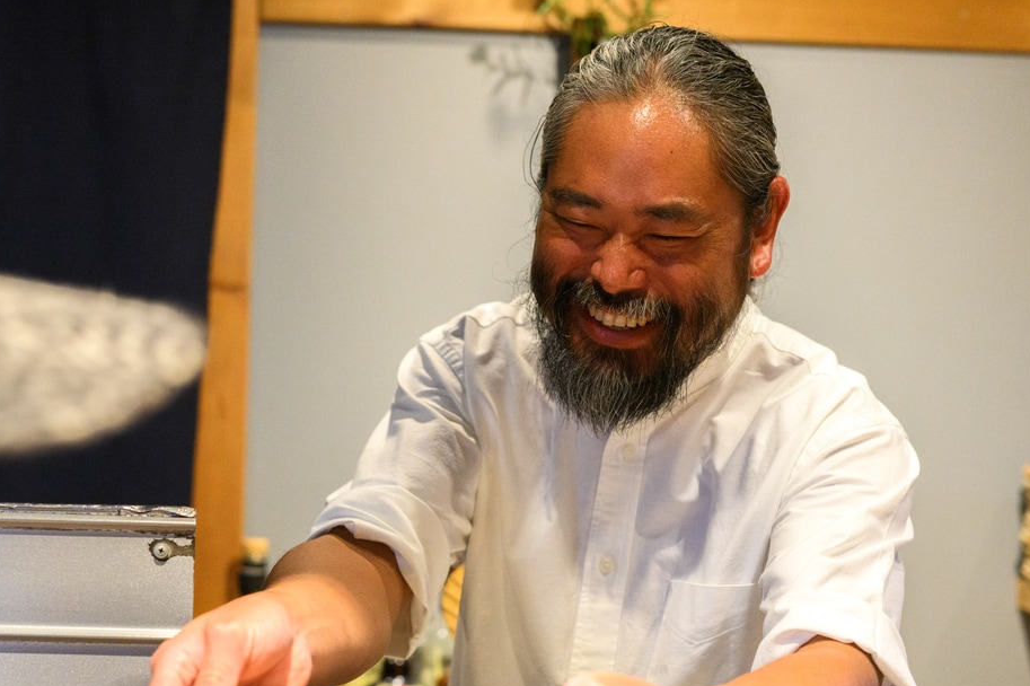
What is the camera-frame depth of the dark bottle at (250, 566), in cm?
329.9
